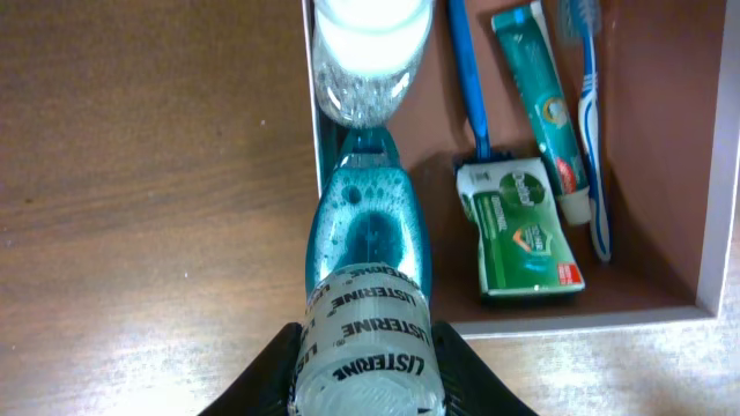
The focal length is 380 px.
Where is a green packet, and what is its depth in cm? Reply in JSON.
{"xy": [527, 267], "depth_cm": 21.7}
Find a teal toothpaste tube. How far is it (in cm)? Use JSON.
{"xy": [520, 28], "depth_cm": 24.8}
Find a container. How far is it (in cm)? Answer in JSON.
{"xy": [668, 76], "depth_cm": 21.0}
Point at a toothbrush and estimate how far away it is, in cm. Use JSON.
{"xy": [584, 17], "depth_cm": 24.1}
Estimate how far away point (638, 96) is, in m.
0.237
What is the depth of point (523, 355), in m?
0.299
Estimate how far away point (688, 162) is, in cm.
20.5
